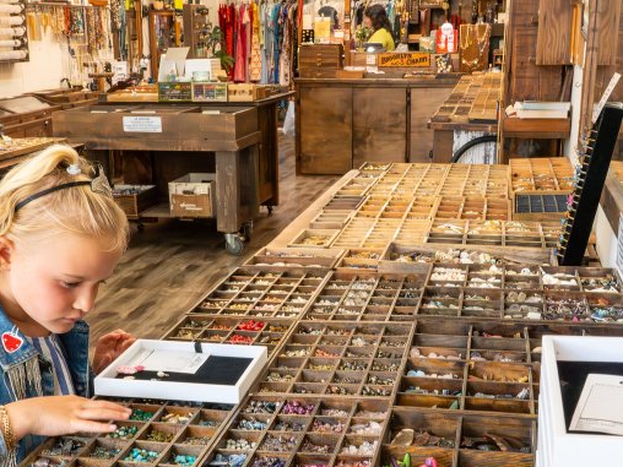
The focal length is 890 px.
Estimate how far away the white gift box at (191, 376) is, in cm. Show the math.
Endpoints: (105, 368), (258, 378)
Real span ≈ 32.2 cm
Apparent span = √((258 - 105)² + (378 - 368)²) = 153 px
Distance = focal length × real span / apparent span = 890 × 32.2 / 153 = 187.3 cm
